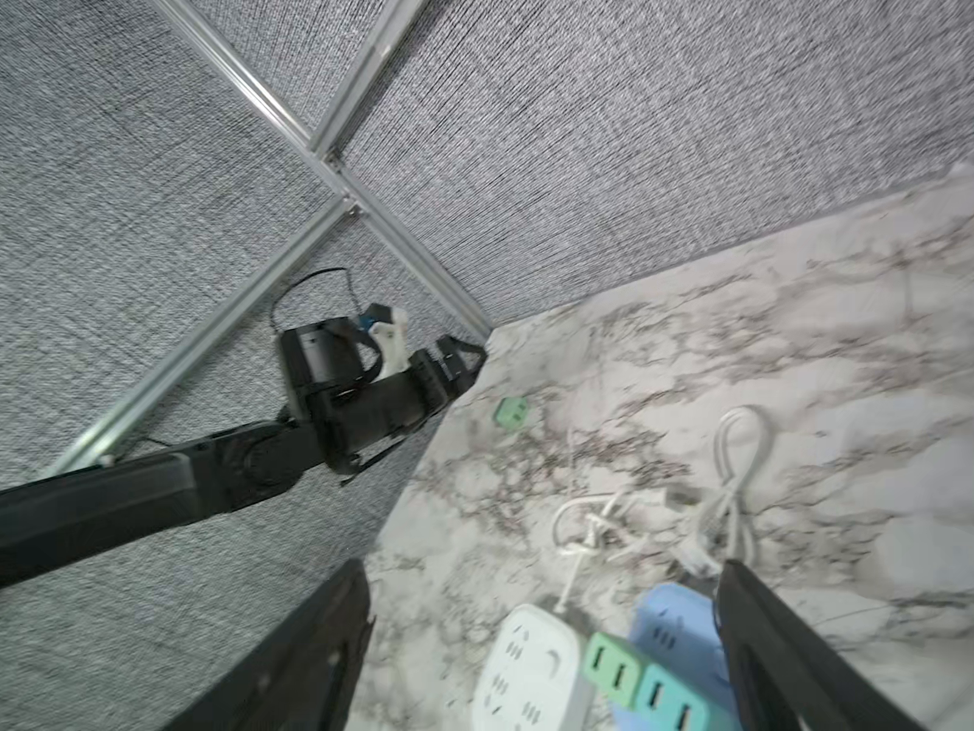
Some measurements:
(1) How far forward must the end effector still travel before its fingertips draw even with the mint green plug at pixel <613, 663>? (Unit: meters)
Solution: Around 0.089m to go.
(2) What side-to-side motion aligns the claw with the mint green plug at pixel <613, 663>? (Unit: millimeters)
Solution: Should be 41mm to the right.
